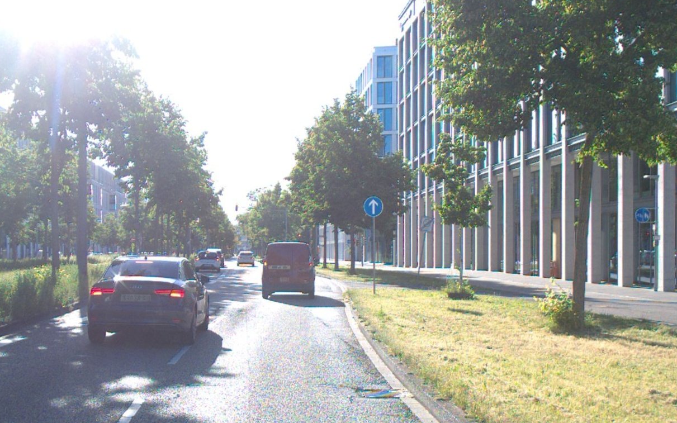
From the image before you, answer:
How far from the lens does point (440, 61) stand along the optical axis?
63.6ft

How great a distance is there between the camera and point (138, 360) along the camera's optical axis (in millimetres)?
12227

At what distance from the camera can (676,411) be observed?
7.92 metres

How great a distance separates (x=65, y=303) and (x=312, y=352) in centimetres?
952

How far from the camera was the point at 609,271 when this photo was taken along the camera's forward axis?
49458 mm

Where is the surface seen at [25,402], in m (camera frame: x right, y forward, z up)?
(-3.12, 8.75, -1.82)

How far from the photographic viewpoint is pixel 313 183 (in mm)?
57752

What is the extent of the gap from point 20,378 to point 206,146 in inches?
1835

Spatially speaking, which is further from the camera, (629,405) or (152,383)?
(152,383)

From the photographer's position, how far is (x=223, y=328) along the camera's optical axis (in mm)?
17289

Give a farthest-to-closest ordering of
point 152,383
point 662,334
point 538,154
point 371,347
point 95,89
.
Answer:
point 538,154
point 95,89
point 662,334
point 371,347
point 152,383

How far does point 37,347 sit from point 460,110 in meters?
9.79

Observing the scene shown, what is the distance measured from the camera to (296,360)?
12.8 m

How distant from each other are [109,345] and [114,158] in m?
30.5

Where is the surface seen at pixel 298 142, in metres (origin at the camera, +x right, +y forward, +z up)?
(-3.02, 67.19, 4.88)

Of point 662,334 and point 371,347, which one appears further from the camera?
point 662,334

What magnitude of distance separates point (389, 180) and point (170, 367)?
1726 inches

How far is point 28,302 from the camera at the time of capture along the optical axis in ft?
57.1

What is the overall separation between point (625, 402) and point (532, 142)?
51.1 meters

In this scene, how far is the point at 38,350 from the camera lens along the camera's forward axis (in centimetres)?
1296

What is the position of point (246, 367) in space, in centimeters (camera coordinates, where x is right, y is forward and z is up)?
(-122, 1188, -198)

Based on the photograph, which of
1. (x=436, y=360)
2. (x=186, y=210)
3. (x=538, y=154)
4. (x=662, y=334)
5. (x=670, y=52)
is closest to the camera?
(x=436, y=360)

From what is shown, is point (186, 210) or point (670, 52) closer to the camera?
point (670, 52)
